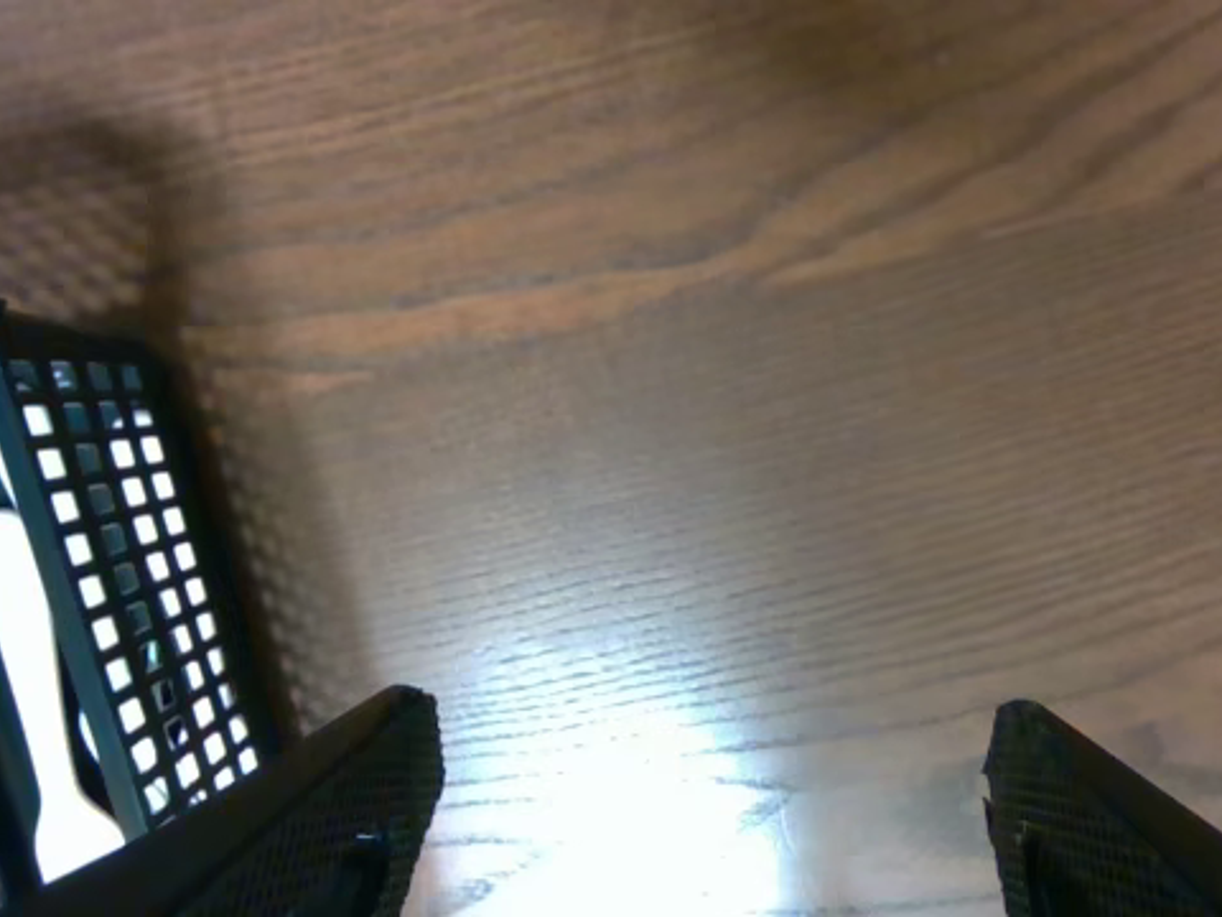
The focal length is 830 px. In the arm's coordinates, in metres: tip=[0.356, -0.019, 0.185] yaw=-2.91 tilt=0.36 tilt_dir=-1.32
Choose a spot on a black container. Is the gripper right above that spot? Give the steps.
Black container: pixel (72, 390)
Spot straight below the gripper: (715, 516)
Gap right in the picture: about -0.184 m
Gap up in the picture: about 0.042 m
Picture right, in the arm's axes = (cos(yaw), sin(yaw)) = (cos(-2.91), sin(-2.91)) = (-0.973, -0.230)
Picture up, in the arm's axes = (-sin(yaw), cos(yaw)) = (0.230, -0.973)
Move = gap right * picture right + gap up * picture up = -0.184 * (-0.973, -0.230) + 0.042 * (0.230, -0.973) = (0.189, 0.001) m
Goal = tip + move = (0.356, -0.019) + (0.189, 0.001) = (0.545, -0.018) m
Length of the move = sqrt(0.189^2 + 0.001^2) = 0.189 m
Lined up (within 0.02 m)? 0.189 >= 0.02, so no
